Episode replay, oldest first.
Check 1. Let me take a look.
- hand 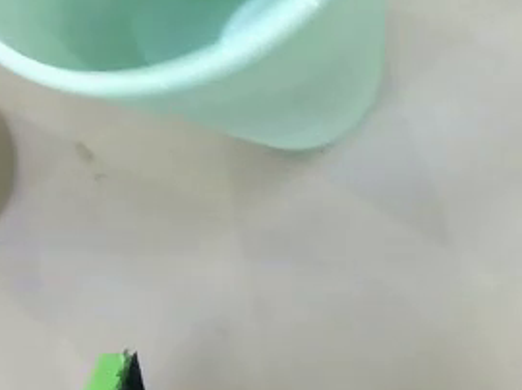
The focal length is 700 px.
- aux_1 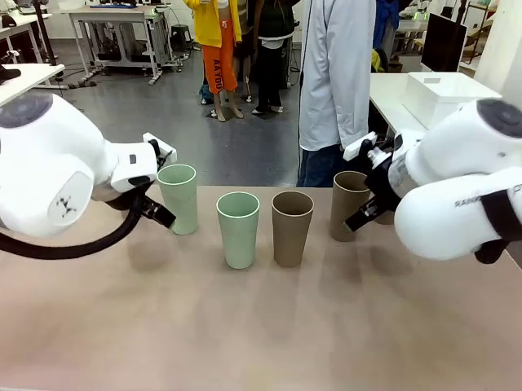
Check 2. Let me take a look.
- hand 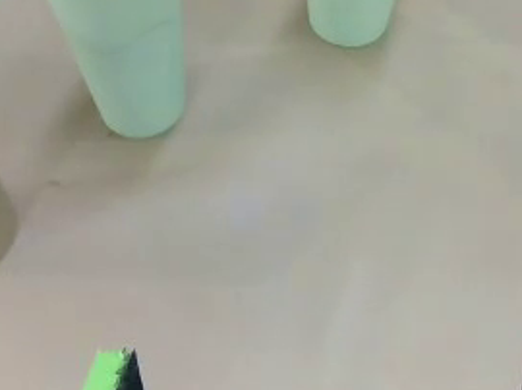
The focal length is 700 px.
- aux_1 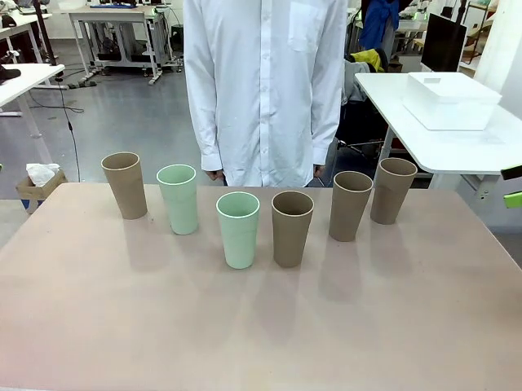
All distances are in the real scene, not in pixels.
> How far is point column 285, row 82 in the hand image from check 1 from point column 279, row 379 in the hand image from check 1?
It comes to 15.8 cm.
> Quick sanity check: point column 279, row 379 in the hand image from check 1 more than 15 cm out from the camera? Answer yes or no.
yes
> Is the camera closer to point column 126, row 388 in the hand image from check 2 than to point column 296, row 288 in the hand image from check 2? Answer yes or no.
yes
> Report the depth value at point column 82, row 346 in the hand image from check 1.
About 27.5 cm.
